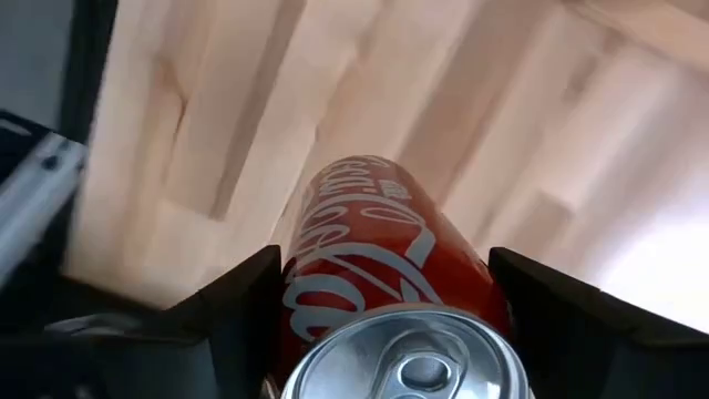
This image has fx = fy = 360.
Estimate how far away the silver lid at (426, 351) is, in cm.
7.3
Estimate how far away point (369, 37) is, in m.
0.201
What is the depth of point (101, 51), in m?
0.199
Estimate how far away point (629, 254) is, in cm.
25.8
